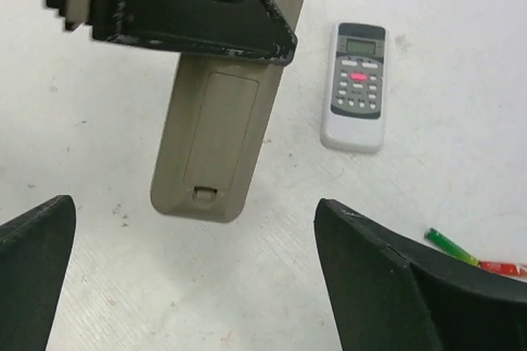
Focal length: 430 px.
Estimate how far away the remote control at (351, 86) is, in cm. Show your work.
Physical size ≈ 5.3 cm
Edges: (327, 85), (385, 89)
Size in the image = √((385 - 327)² + (89 - 85)²) = 58 px
Depth = focal length · physical size / size in the image = 430 · 5.3 / 58 = 39.3 cm
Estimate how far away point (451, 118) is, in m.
0.393
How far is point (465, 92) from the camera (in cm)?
40.1
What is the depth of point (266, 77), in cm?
19.4
